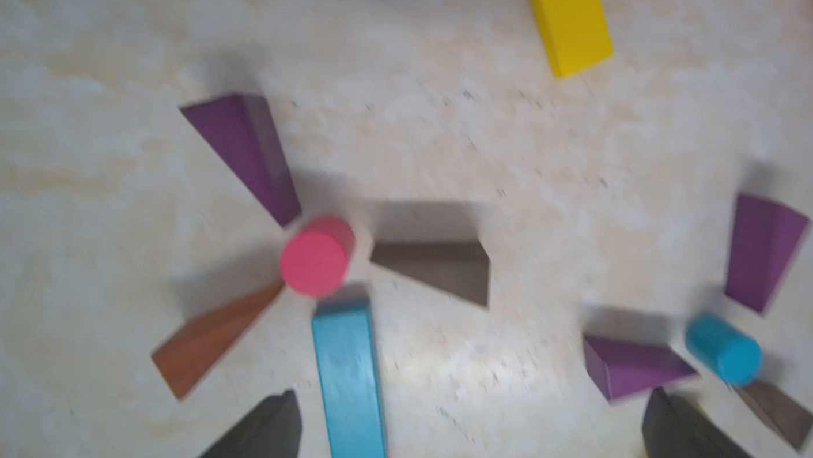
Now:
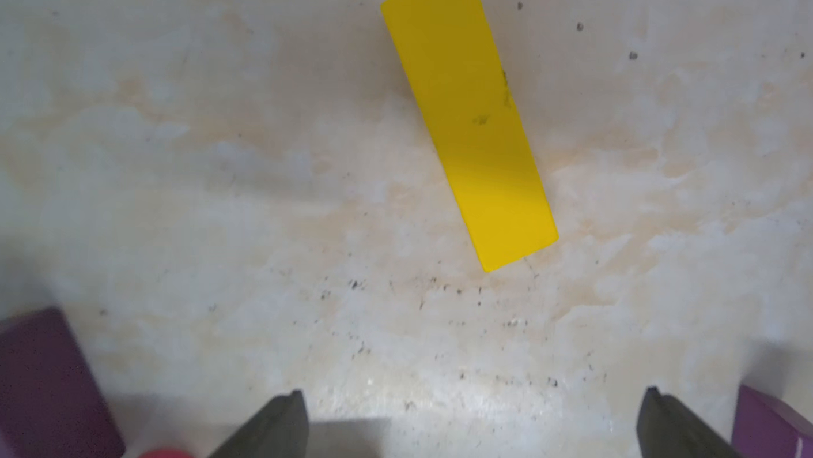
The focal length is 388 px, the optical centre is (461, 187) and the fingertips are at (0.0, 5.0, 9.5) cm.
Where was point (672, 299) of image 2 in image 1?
[687, 121]
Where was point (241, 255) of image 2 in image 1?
[392, 67]
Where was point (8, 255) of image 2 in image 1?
[235, 56]
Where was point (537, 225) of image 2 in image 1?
[599, 39]
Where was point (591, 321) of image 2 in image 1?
[630, 135]
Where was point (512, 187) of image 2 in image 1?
[584, 13]
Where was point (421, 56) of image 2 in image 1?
out of view
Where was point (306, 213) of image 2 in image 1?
[437, 37]
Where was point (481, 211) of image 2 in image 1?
[562, 27]
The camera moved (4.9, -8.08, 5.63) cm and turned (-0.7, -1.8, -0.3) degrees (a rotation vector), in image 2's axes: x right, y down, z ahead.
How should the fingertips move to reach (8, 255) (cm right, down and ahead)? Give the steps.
Same point in image 1: (235, 56)
Lens distortion: small
With the camera's turn undone = (235, 56) rotated by (0.7, 1.8, 0.3) degrees = (251, 52)
Disparity in x = 251 − 8 = 243 px
Pixels from centre = 251 − 461 = -210 px
Depth = (focal length × move right − pixels from centre × move ahead) ÷ disparity = (388 × 4.9 − (-210) × 5.63) ÷ 243 = (1901.2 − (-1182.3)) ÷ 243 = 3083.5 ÷ 243 = 12.7 cm
Right of the camera ≈ -14.9 cm
Down from the camera ≈ 2.0 cm
Offset = (right, down, depth) − fingertips = (-14.9, 2.0, 12.7) − (0.0, 5.0, 9.5) = (-14.9, -3.0, 3.2) cm
Between the fingers? no
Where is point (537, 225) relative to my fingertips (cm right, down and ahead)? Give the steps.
Same point in image 1: (599, 39)
Lens distortion: small, but non-square pixels can throw off triangulation
Depth by eye ≈ 13.1 cm
Right of the camera = (x − centre x) × depth ÷ focal length = (537 − 461) × 13.1 ÷ 388 = 2.6 cm
Down from the camera = (y − centre y) × depth ÷ focal length = (225 − 187) × 13.1 ÷ 388 = 1.3 cm
Offset = (right, down, depth) − fingertips = (2.6, 1.3, 13.1) − (0.0, 5.0, 9.5) = (2.6, -3.7, 3.6) cm
Between the fingers? no
